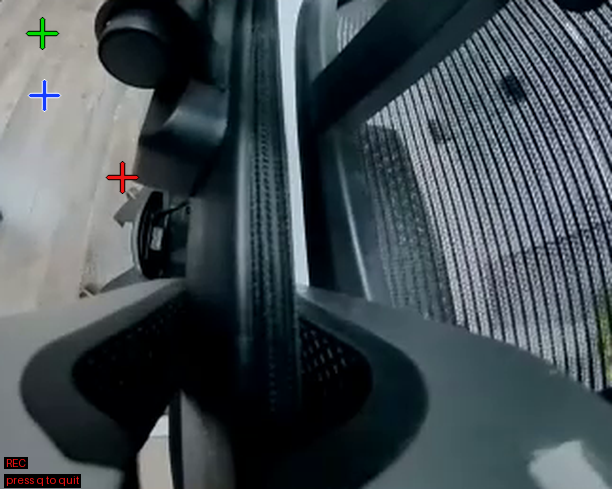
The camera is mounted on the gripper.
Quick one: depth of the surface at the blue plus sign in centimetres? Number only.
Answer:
66.5
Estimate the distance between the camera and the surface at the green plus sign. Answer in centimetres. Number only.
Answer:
62.4
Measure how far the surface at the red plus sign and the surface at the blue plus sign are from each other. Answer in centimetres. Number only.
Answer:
45.1
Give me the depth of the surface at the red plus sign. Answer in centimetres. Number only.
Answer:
88.1
